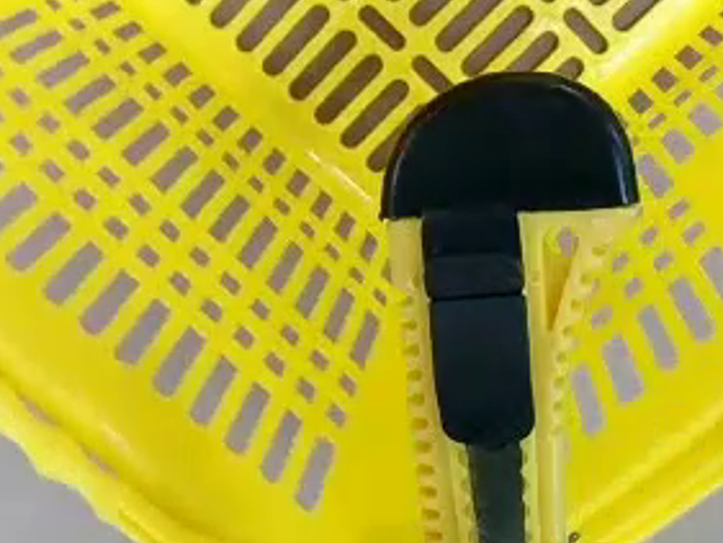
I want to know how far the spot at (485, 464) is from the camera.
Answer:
12.8 centimeters
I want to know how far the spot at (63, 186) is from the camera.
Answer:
25.4 centimeters
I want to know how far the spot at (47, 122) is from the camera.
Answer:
26.7 centimeters
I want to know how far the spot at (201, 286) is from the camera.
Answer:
26.8 centimeters
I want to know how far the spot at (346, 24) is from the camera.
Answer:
34.7 centimeters
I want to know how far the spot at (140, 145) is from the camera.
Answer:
29.0 centimeters
